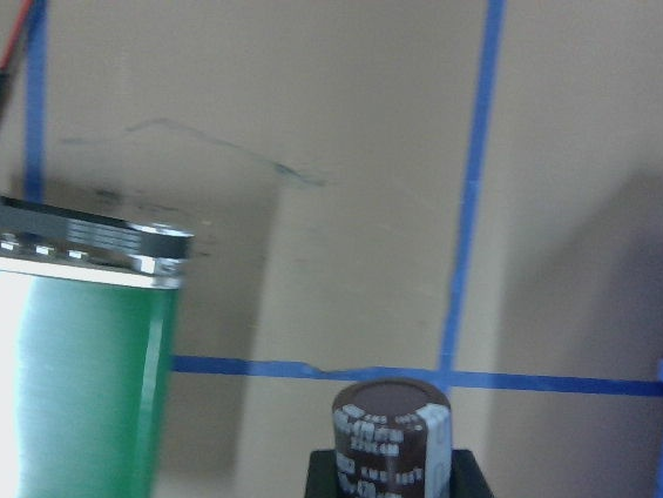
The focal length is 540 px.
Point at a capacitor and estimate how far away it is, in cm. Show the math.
Pixel: (392, 422)
Endpoints: (337, 470), (450, 470)
Span in pixels = 450 - 337 = 113 px
Physical span ≈ 2.7 cm
Distance = focal length * physical span / span in pixels = 540 * 2.7 / 113 = 12.9 cm
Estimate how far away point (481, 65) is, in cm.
28.6
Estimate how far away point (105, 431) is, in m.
0.24
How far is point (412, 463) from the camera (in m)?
0.12
